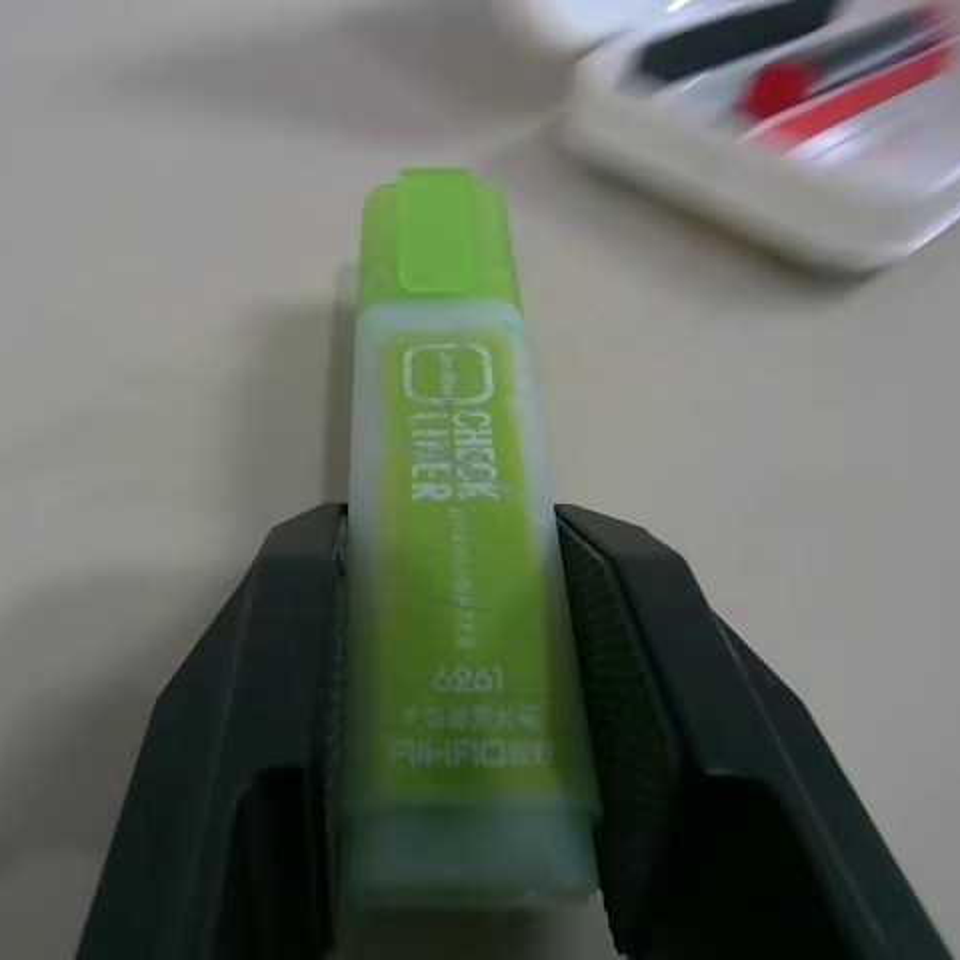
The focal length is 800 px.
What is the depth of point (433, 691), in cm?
7.9
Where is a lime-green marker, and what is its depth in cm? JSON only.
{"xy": [457, 521], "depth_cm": 9.1}
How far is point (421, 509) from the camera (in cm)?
9.3
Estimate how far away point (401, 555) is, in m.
0.09
